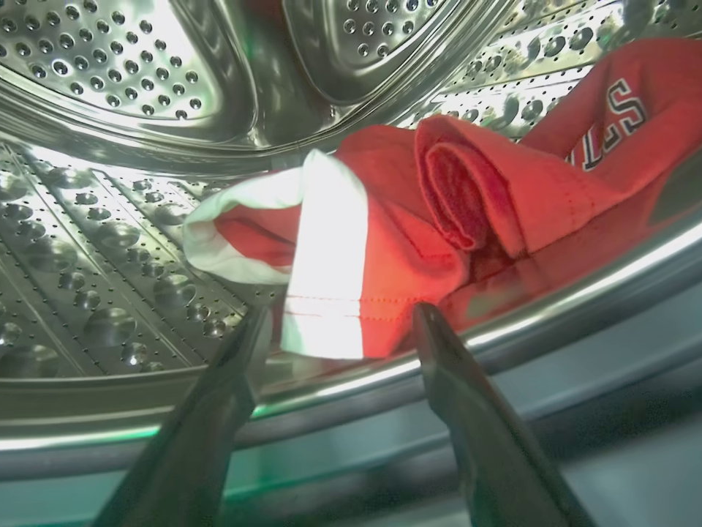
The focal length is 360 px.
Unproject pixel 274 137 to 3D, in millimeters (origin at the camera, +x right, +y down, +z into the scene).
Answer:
(-70, -117, 334)

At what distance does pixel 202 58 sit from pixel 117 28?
6.0 centimetres

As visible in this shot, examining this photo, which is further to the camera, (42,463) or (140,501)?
(42,463)

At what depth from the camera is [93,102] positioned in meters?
0.283

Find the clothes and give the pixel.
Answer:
(531, 189)

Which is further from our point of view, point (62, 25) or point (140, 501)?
point (62, 25)

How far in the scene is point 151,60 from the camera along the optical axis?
0.274m

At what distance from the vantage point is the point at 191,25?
0.862 ft

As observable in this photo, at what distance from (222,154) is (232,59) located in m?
0.079

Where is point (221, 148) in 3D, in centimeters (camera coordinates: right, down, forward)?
(-11.8, -10.5, 32.4)

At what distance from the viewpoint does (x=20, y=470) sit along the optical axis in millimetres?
87

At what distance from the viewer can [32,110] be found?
0.879ft

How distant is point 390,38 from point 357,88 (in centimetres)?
4.6

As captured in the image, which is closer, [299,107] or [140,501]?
[140,501]

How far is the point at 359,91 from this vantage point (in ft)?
1.056

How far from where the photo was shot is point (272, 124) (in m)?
0.328

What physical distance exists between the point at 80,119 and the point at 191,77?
0.322 feet

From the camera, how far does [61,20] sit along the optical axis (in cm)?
24.1
